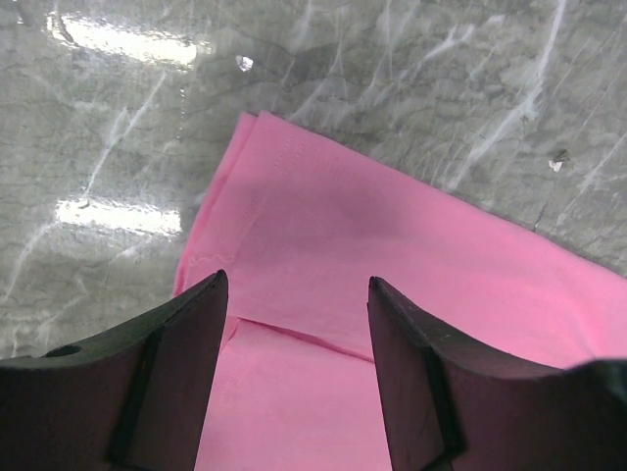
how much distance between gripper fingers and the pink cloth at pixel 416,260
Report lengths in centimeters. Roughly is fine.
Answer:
10 cm
